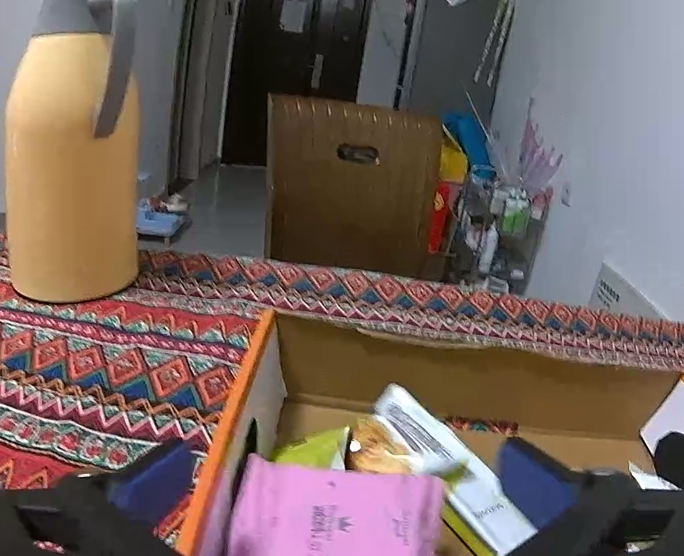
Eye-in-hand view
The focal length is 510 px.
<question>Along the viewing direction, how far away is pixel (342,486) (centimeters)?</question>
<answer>19.9</answer>
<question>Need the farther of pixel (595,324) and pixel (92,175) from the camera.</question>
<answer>pixel (595,324)</answer>
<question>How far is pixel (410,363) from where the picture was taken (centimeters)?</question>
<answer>33.8</answer>
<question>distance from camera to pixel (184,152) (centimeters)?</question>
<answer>365.9</answer>
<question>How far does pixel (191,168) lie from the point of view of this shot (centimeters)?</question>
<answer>382.7</answer>
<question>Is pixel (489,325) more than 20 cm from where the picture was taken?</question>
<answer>yes</answer>
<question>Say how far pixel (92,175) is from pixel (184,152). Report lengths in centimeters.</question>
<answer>351.0</answer>
